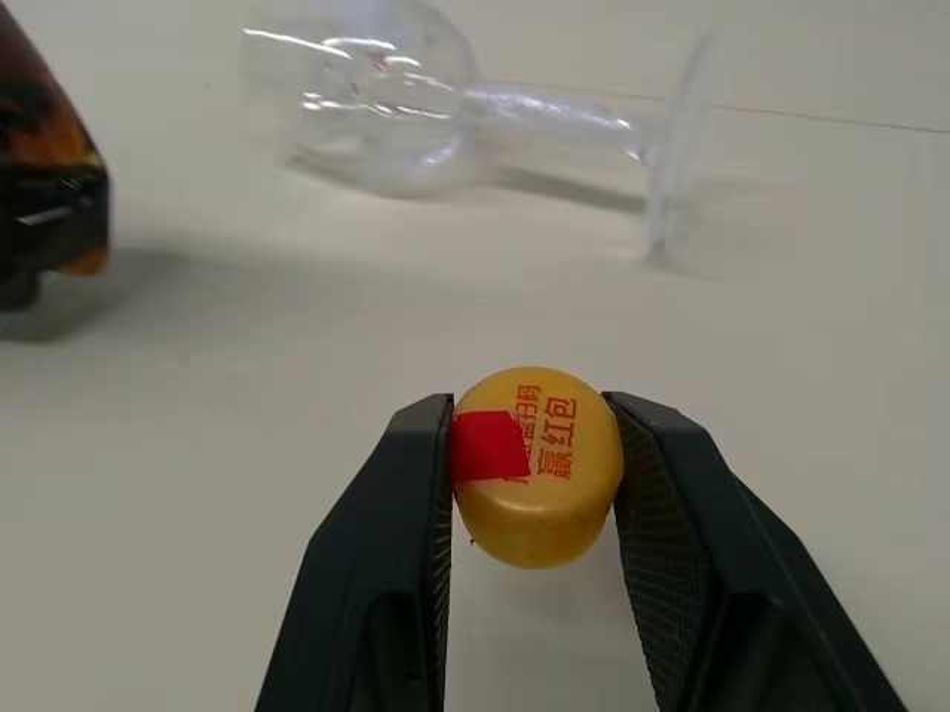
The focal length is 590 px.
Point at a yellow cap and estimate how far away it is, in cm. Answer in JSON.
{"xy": [536, 503], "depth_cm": 7.9}
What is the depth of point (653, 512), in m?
0.074
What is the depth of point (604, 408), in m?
0.090
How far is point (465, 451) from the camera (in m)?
0.086
